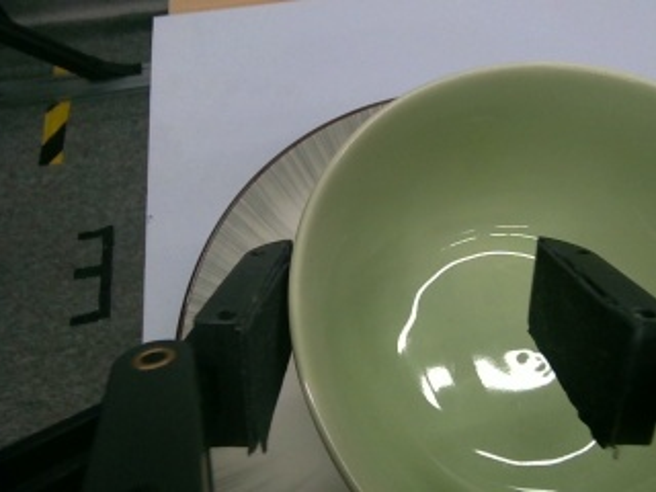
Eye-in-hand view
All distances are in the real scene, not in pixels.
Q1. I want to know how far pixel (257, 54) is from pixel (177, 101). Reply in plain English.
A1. About 1.8 inches apart.

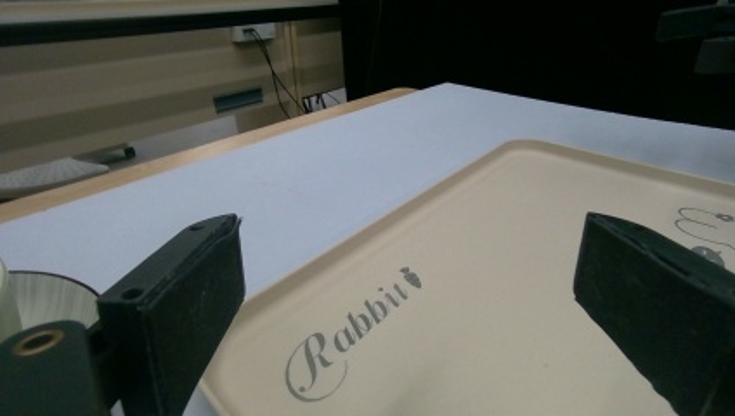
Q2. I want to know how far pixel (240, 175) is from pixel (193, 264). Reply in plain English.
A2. About 12.0 inches apart.

